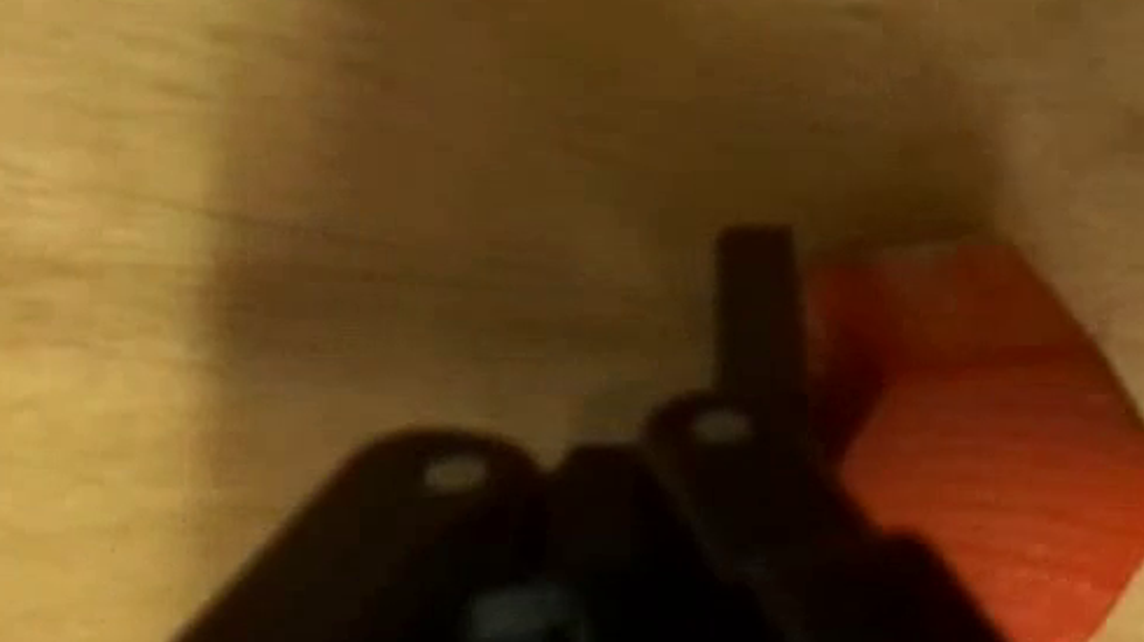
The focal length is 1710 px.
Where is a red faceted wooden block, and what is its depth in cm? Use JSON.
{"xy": [1007, 477], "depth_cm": 15.5}
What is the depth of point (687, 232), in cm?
17.9
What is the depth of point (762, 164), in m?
0.177
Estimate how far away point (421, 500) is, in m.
0.112
